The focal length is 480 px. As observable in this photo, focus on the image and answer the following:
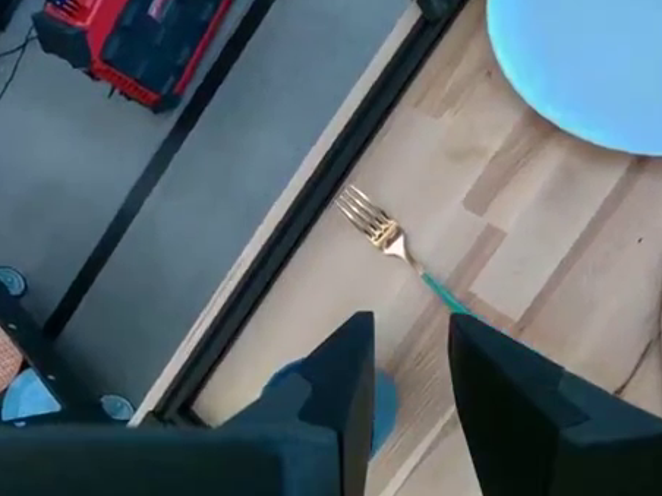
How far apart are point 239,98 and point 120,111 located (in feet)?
1.59

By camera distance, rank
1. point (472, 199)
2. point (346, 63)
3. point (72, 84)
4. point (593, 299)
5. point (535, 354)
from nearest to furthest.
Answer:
point (535, 354) → point (593, 299) → point (472, 199) → point (346, 63) → point (72, 84)

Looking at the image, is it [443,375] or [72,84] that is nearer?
[443,375]

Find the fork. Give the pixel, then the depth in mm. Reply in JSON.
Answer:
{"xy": [406, 256], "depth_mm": 378}

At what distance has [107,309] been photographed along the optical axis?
1624 mm

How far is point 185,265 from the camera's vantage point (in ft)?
5.02

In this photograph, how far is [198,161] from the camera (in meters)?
1.57

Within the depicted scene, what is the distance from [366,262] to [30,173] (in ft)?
6.23

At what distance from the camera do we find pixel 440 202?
1.240 ft

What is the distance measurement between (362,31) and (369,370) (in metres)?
1.49

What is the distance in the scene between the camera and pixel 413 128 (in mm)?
397

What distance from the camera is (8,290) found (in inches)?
62.69

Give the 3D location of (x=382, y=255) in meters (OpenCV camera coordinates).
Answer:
(0.044, 0.006, 0.389)

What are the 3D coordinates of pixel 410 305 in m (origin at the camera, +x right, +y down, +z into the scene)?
(0.064, 0.046, 0.374)

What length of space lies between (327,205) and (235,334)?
0.462ft

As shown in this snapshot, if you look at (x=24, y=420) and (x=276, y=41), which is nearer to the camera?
(x=24, y=420)

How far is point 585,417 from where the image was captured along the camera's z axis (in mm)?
58

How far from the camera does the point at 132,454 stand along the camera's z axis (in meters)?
0.04
